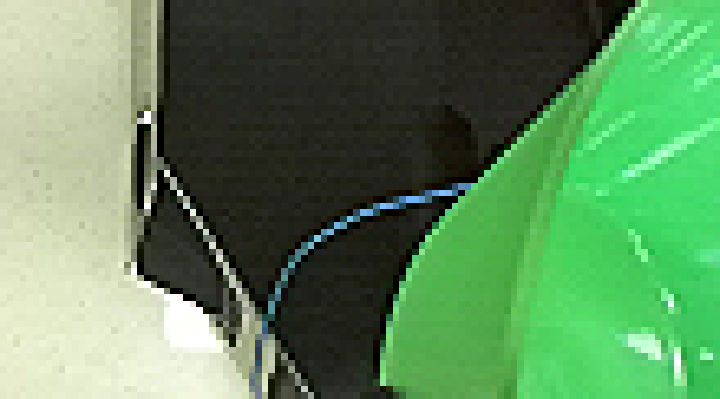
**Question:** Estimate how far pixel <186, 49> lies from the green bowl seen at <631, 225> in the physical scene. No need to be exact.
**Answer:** 30 centimetres

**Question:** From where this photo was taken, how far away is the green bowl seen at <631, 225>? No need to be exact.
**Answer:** 21 centimetres

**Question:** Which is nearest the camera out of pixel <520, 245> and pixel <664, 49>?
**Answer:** Pixel <520, 245>

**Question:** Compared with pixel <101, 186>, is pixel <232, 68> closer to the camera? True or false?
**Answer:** True

